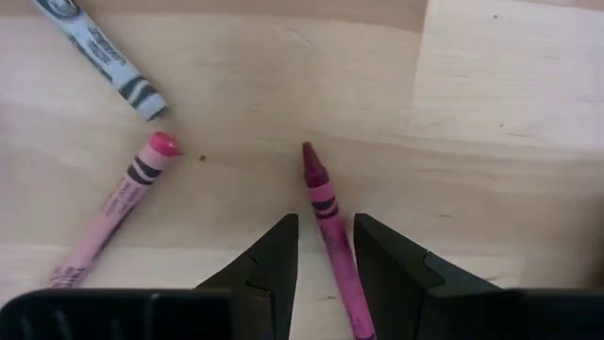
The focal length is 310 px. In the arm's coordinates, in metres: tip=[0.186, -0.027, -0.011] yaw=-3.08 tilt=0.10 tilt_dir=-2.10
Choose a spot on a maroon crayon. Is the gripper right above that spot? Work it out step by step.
Maroon crayon: at (316, 184)
Going straight down, the gripper lands at: (329, 223)
Gap right in the image ≈ -0.005 m
Gap up in the image ≈ 0.016 m
Image right, in the arm's axes = (cos(yaw), sin(yaw)) = (cos(-3.08), sin(-3.08)) = (-0.998, -0.062)
Image up, in the arm's axes = (-sin(yaw), cos(yaw)) = (0.062, -0.998)
Move = gap right × image right + gap up × image up = -0.005 × (-0.998, -0.062) + 0.016 × (0.062, -0.998) = (0.006, -0.016) m
New position = tip + move = (0.186, -0.027) + (0.006, -0.016) = (0.192, -0.043) m
Length of the move = √(0.006² + (-0.016)²) = 0.017 m
Lined up (within 0.02 m)? 0.017 < 0.02, so yes
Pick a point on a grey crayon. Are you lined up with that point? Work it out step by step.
Grey crayon: at (104, 57)
Going straight down, the gripper lands at: (329, 223)
Gap right in the image ≈ -0.066 m
Gap up in the image ≈ 0.055 m
Image right, in the arm's axes = (cos(yaw), sin(yaw)) = (cos(-3.08), sin(-3.08)) = (-0.998, -0.062)
Image up, in the arm's axes = (-sin(yaw), cos(yaw)) = (0.062, -0.998)
Move = gap right × image right + gap up × image up = -0.066 × (-0.998, -0.062) + 0.055 × (0.062, -0.998) = (0.069, -0.051) m
New position = tip + move = (0.186, -0.027) + (0.069, -0.051) = (0.255, -0.078) m
Length of the move = √(0.069² + (-0.051)²) = 0.086 m
Lined up (within 0.02 m)? 0.086 ≥ 0.02, so no
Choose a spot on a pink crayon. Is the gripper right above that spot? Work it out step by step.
Pink crayon: at (112, 212)
Going straight down, the gripper lands at: (329, 223)
Gap right in the image ≈ -0.072 m
Gap up in the image ≈ 0.007 m
Image right, in the arm's axes = (cos(yaw), sin(yaw)) = (cos(-3.08), sin(-3.08)) = (-0.998, -0.062)
Image up, in the arm's axes = (-sin(yaw), cos(yaw)) = (0.062, -0.998)
Move = gap right × image right + gap up × image up = -0.072 × (-0.998, -0.062) + 0.007 × (0.062, -0.998) = (0.072, -0.003) m
New position = tip + move = (0.186, -0.027) + (0.072, -0.003) = (0.258, -0.030) m
Length of the move = √(0.072² + (-0.003)²) = 0.072 m
Lined up (within 0.02 m)? 0.072 ≥ 0.02, so no
